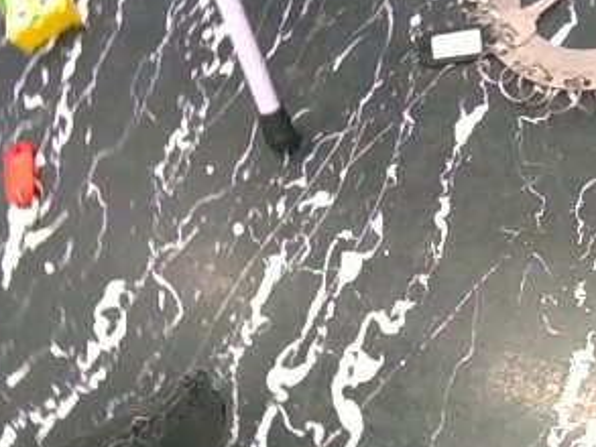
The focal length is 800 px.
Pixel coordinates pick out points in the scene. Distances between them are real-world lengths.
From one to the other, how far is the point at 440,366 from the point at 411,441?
4.4 cm

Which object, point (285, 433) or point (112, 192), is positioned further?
point (112, 192)

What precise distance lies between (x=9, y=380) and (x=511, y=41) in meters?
0.382

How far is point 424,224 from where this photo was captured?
0.462 metres

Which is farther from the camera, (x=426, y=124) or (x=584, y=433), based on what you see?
(x=426, y=124)

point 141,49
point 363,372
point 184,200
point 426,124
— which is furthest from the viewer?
point 141,49

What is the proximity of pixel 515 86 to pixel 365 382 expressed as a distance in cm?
19.7

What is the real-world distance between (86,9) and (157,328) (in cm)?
26.1

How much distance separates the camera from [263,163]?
520mm

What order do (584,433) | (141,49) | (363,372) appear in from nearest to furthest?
1. (584,433)
2. (363,372)
3. (141,49)

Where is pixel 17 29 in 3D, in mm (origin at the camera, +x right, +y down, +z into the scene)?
(-198, -138, 619)

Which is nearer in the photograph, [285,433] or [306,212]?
[285,433]

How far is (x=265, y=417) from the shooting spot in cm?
45.8

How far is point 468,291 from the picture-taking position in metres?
0.437

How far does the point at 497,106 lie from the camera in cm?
47.0

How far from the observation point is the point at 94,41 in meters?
0.612

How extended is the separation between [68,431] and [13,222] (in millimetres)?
157

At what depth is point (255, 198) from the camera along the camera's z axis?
0.513 metres

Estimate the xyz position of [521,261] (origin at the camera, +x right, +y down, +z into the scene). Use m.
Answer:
(0.124, 0.021, 0.431)

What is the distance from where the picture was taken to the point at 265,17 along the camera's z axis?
0.561m

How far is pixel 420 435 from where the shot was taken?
0.419 metres

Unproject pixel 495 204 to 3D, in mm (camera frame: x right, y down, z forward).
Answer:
(113, -11, 449)

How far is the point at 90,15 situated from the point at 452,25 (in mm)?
276
